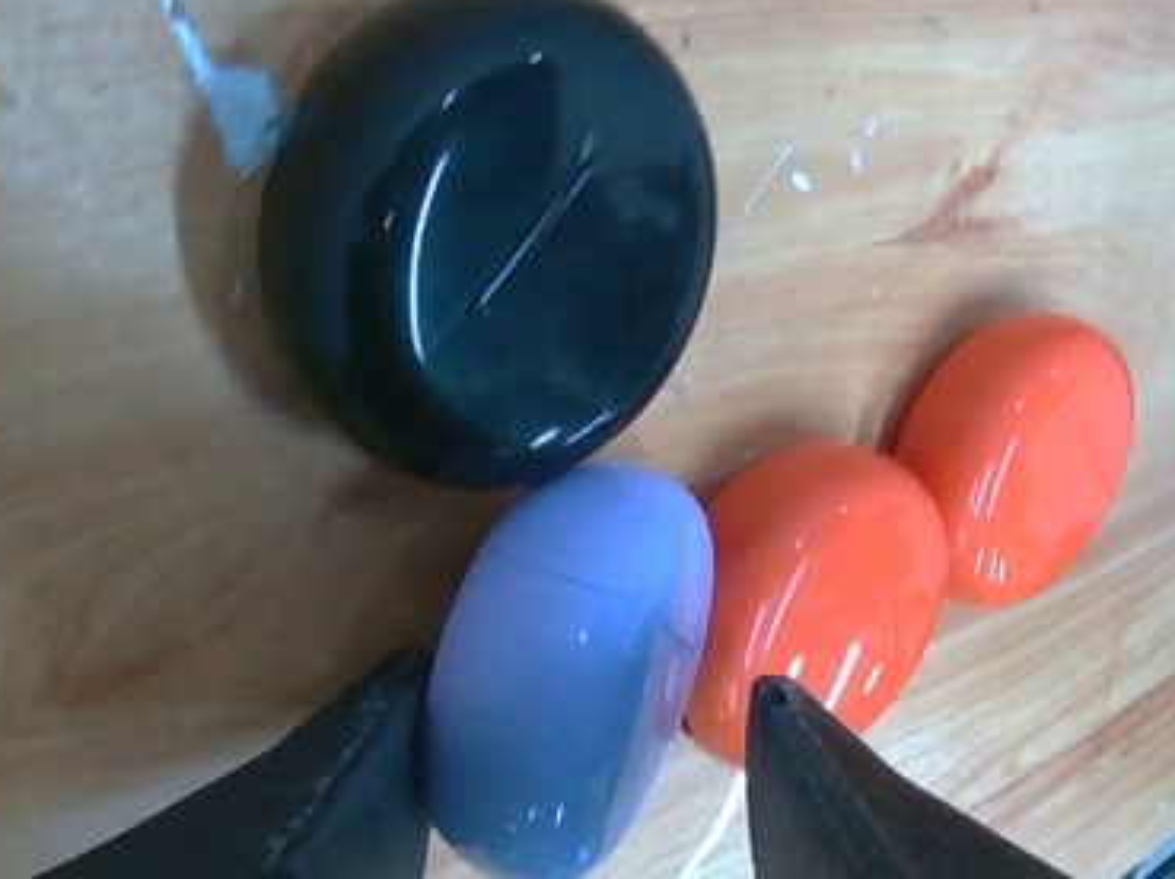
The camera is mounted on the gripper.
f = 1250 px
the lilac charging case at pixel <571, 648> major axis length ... 4.6 centimeters
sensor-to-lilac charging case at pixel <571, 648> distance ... 12.8 centimeters
